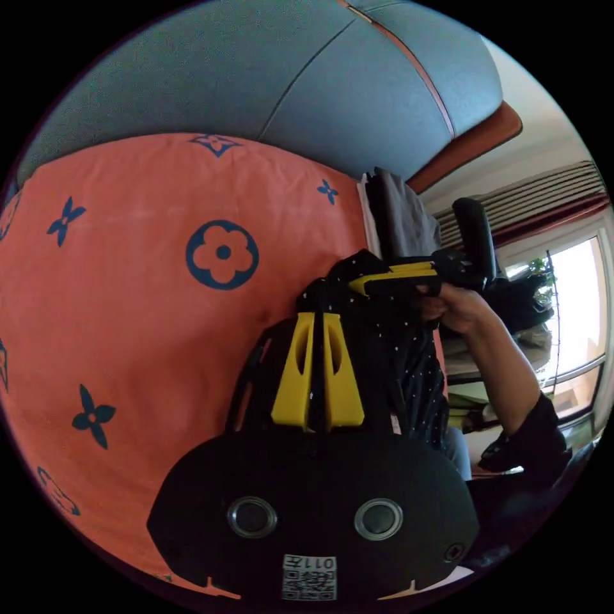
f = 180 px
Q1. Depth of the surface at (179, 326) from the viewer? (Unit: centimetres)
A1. 11.6 centimetres.

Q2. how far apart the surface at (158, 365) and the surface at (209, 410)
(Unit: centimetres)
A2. 5.2 centimetres.

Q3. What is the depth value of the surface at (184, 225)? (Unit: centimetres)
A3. 12.5 centimetres.

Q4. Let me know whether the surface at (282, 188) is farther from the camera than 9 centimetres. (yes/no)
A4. Yes.

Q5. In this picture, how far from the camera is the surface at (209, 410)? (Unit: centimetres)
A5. 11.7 centimetres.

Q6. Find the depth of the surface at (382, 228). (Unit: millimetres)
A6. 285 millimetres.

